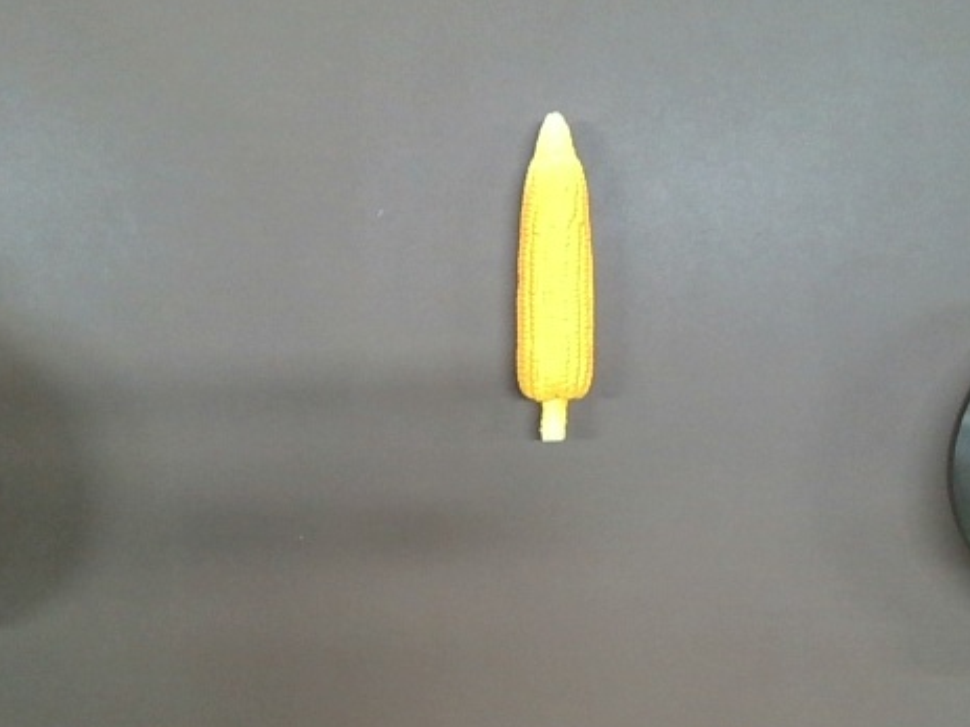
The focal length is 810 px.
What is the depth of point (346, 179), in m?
0.540
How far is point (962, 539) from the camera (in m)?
0.578
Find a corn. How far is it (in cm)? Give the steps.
Position in the image: (556, 300)
Edges: (555, 114), (555, 441)
Size in pixels = 441 - 114 = 327 px
Real size ~ 20.8 cm
Depth = focal length * real size / size in pixels = 810 * 20.8 / 327 = 51.5 cm
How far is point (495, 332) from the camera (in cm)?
56.0
